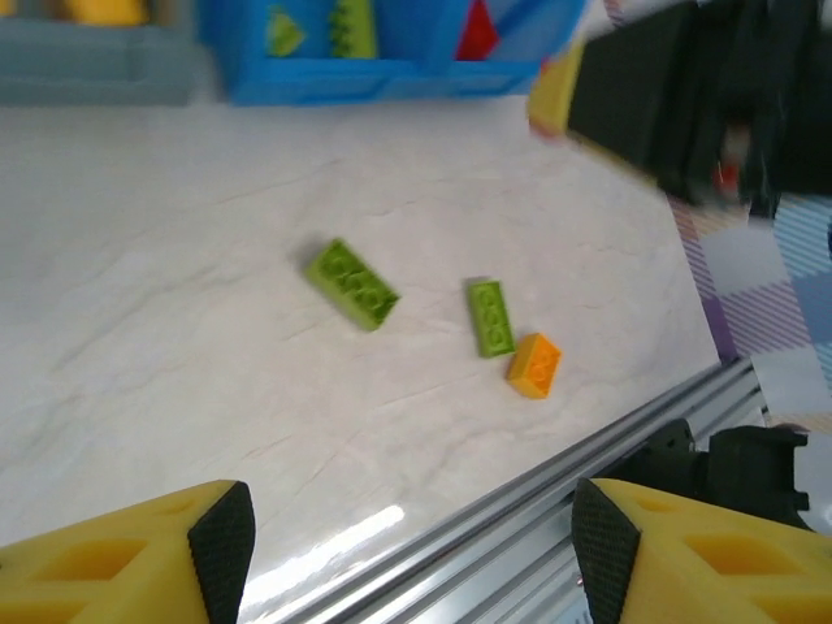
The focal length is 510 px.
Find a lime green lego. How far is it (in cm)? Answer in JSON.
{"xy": [362, 295], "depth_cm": 35.5}
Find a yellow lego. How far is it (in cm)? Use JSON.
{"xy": [536, 360], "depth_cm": 43.4}
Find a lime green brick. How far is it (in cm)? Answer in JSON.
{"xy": [354, 38], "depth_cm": 37.7}
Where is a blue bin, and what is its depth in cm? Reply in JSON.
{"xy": [420, 31], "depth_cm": 36.8}
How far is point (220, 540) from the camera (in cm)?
7.8
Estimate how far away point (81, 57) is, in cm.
25.1
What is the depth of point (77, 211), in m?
0.284
